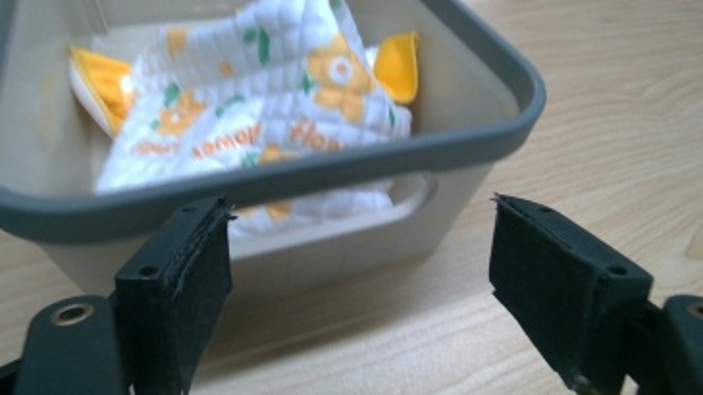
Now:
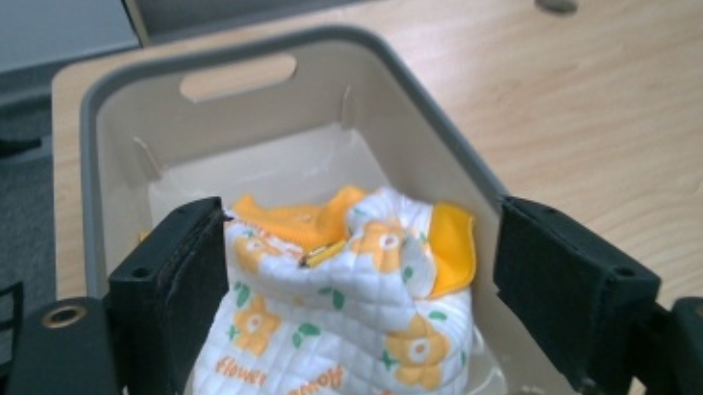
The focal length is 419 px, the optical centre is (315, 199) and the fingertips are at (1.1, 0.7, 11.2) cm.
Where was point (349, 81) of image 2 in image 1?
out of view
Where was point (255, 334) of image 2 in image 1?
[178, 123]
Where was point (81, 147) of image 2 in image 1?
out of view
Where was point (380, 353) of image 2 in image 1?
[300, 83]
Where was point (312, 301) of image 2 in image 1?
[239, 61]
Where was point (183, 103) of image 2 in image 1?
out of view
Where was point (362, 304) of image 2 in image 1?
[286, 35]
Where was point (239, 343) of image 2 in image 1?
[161, 132]
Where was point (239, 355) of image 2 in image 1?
[158, 139]
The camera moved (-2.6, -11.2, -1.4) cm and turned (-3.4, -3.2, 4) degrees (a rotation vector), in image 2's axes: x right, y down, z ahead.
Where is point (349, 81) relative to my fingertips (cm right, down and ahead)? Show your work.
Match in image 1: out of view, so can't triangulate
Depth ≈ 31.4 cm
Right of the camera = (x − centre x) × depth / focal length = (349 − 315) × 31.4 / 419 = 2.5 cm
Down from the camera = (y − centre y) × depth / focal length = (81 − 199) × 31.4 / 419 = -8.8 cm
From the fingertips = (right, down, depth) − fingertips = (2.5, -8.8, 31.4) − (1.1, 0.7, 11.2) = (1.4, -9.5, 20.2) cm
Between the fingers? no
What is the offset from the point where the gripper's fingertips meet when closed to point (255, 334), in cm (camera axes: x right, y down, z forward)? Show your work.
Match in image 1: (178, 123)
Lens distortion: small
Corrected for the turn = (178, 123) rotated by (3.4, 3.2, -4) degrees = (196, 107)
Shift in y = 107 − 334 = -227 px
Pixels from centre = 107 − 199 = -92 px
Depth = (focal length × move down − pixels from centre × move ahead) / shift = (419 × (-11.2) − (-92) × (-1.4)) / (-227) = (-4692.8 − 128.8) / (-227) = -4821.6 / (-227) = 21.2 cm
Right of the camera = (x − centre x) × depth / focal length = (255 − 315) × 21.2 / 419 = -3.0 cm
Down from the camera = (y − centre y) × depth / focal length = (334 − 199) × 21.2 / 419 = 6.8 cm
From the fingertips = (right, down, depth) − fingertips = (-3.0, 6.8, 21.2) − (1.1, 0.7, 11.2) = (-4.1, 6.1, 10.0) cm
Between the fingers? no
